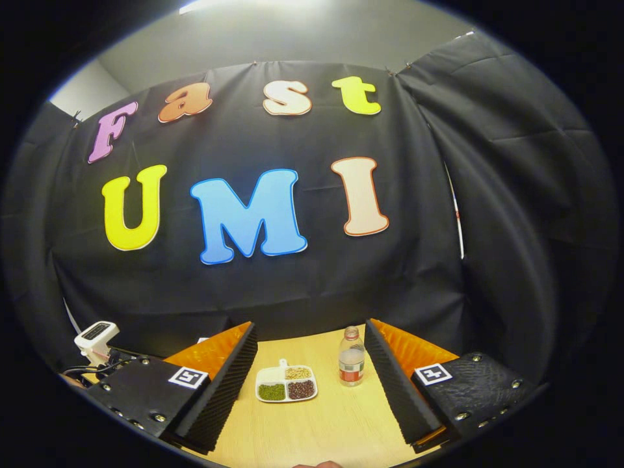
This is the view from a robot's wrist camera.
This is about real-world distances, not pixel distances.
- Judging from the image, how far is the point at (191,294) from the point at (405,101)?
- 122.4 centimeters
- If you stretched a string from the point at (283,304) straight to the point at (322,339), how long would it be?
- Close to 19.5 centimeters.
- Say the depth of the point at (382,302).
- Maybe 70.1 centimeters.
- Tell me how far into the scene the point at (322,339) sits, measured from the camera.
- Its depth is about 62.1 centimeters.
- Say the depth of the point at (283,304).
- Looks like 63.7 centimeters.
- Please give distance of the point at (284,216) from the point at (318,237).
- 13.2 centimeters
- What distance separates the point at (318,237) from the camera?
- I'd say 65.5 centimeters.
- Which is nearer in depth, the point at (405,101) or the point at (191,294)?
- The point at (191,294), by the look of it.
